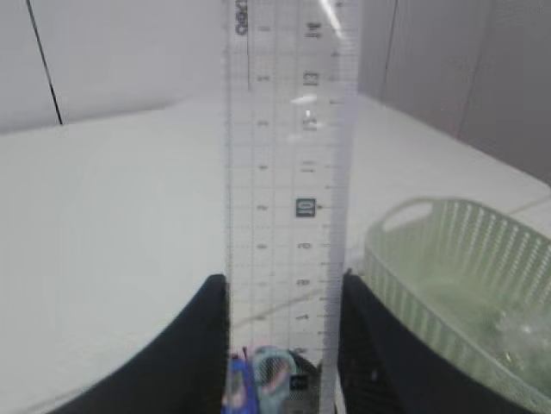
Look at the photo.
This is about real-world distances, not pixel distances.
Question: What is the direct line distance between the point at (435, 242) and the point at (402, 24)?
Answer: 78.5 cm

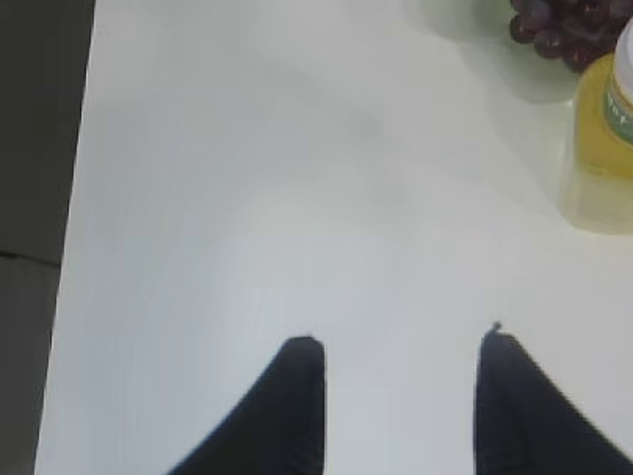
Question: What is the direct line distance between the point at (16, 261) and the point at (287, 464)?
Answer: 97.7 cm

